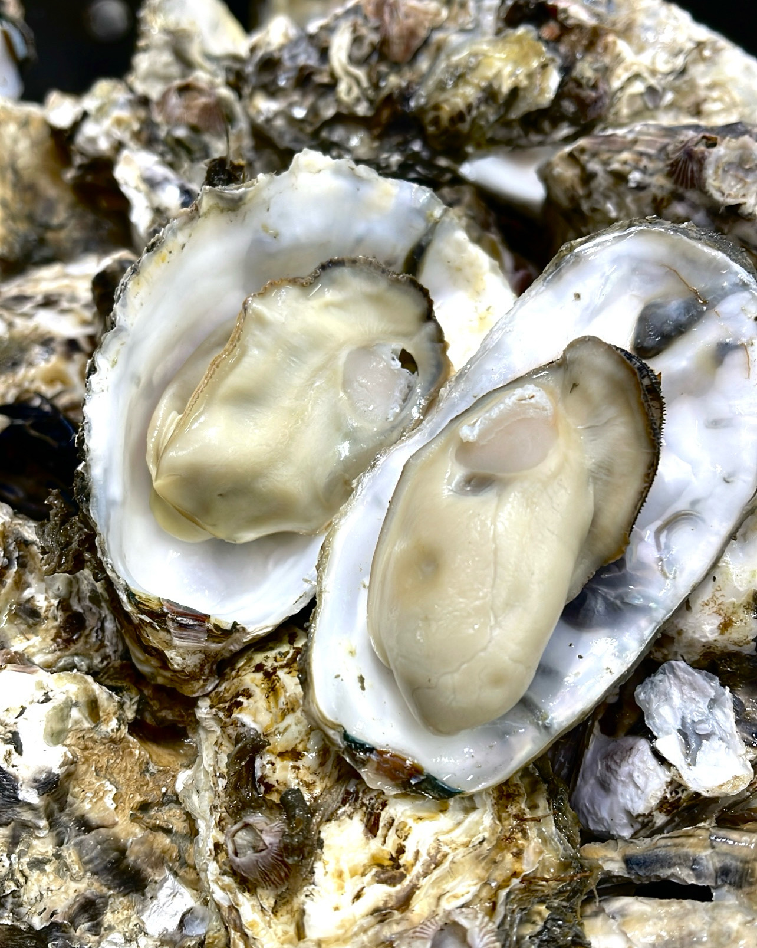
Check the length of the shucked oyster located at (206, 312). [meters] 0.107 meters
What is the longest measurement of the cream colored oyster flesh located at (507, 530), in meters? 0.070 meters
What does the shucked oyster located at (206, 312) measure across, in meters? 0.060 meters
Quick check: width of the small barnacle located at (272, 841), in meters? 0.014 meters
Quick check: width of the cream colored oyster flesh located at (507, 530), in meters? 0.036 meters
